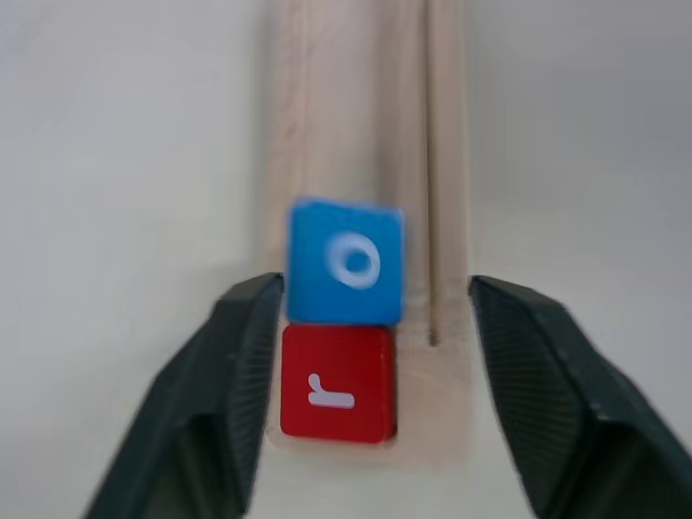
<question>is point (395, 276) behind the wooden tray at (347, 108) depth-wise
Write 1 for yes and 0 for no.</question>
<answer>0</answer>
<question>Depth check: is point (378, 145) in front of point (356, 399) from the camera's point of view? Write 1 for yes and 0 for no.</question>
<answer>0</answer>
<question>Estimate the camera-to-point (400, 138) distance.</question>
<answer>Around 0.132 meters</answer>
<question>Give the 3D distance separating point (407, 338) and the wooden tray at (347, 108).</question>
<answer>Around 0.076 meters</answer>
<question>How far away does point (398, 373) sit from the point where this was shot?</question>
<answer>Around 0.118 meters</answer>
